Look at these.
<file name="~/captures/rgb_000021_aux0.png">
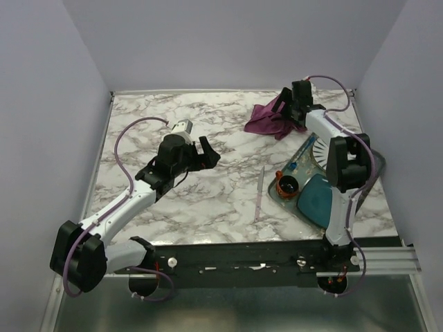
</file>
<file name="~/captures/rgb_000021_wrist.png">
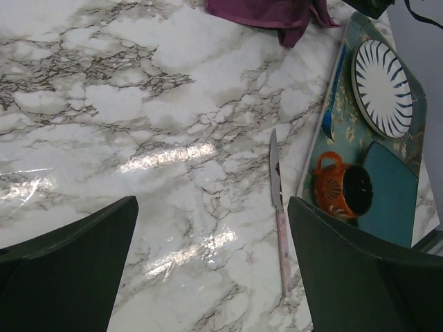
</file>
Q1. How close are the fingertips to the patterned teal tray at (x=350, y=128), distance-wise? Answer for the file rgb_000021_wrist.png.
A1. I estimate 16.4 in.

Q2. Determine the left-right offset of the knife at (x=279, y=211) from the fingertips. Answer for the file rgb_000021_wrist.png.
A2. Estimate: 3.3 in right.

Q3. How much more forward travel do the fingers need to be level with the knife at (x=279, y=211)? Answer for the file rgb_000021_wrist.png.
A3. 4.6 in.

